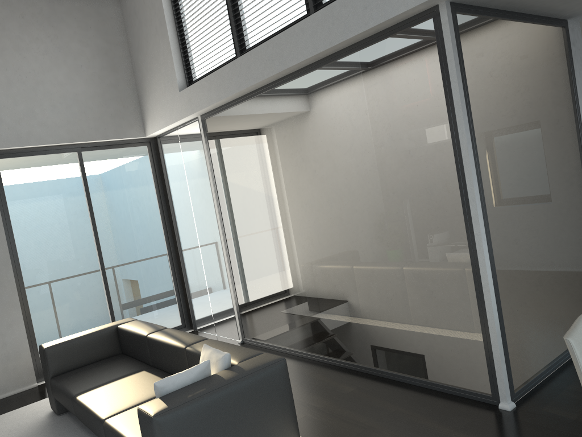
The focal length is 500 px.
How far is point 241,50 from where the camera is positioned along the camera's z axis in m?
4.97

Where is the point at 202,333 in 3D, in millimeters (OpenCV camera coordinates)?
(-1176, 1531, 6705)

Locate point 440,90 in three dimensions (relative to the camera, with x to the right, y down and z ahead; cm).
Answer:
(99, -85, 335)

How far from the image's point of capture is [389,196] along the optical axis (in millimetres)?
3849

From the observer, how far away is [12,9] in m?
5.80

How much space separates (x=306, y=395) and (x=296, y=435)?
0.98 m

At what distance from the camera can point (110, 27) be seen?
649cm

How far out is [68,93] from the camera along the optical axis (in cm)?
613

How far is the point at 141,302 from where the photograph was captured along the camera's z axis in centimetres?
665

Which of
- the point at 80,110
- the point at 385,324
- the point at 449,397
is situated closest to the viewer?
the point at 449,397

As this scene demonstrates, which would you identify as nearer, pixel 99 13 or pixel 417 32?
pixel 417 32

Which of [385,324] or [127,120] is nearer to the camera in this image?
[385,324]

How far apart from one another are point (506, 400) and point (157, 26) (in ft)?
17.2

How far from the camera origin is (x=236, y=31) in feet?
16.2

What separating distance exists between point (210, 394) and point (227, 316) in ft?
11.0

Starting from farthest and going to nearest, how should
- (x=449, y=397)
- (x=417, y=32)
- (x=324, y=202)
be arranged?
1. (x=324, y=202)
2. (x=449, y=397)
3. (x=417, y=32)

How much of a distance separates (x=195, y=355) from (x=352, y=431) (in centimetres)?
122

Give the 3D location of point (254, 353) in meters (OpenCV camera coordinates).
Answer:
(-0.24, 0.90, 3.36)

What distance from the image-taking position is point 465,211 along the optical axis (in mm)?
3360

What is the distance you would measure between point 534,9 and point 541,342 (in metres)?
2.49

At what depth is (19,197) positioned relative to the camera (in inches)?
229

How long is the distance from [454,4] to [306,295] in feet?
9.20

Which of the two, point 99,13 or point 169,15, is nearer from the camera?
point 169,15
